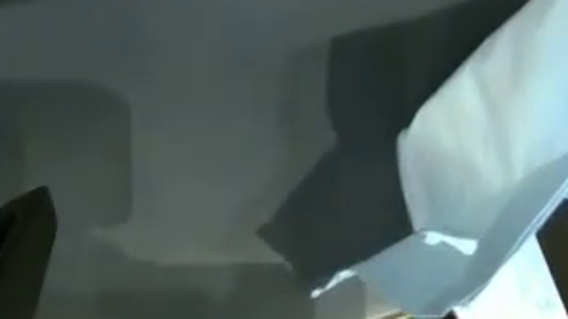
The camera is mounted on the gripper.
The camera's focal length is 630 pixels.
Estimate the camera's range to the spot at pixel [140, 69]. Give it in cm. 21 cm
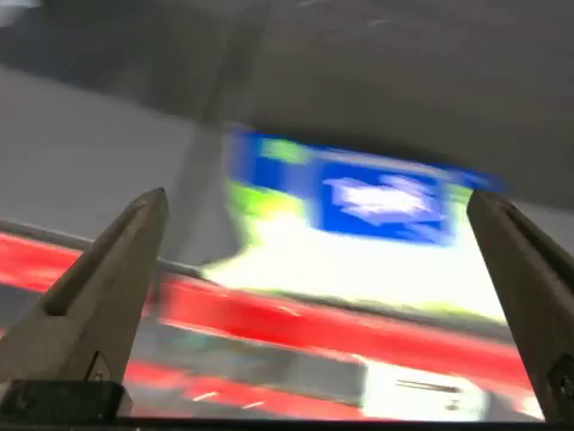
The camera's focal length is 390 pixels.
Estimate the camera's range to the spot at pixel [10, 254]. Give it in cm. 26 cm
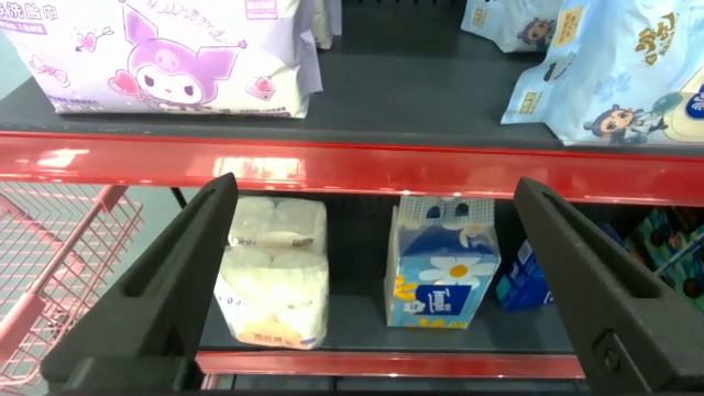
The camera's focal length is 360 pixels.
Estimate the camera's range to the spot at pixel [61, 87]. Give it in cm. 27 cm
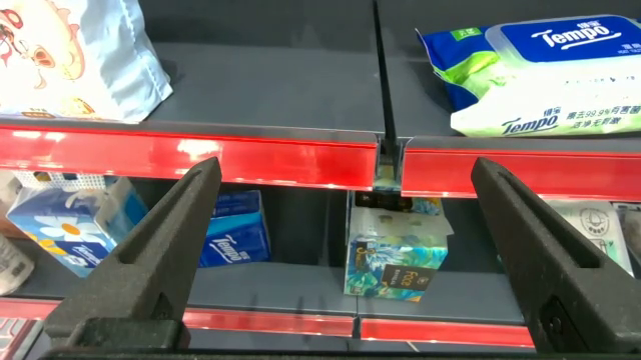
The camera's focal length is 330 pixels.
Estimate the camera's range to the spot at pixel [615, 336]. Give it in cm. 7 cm
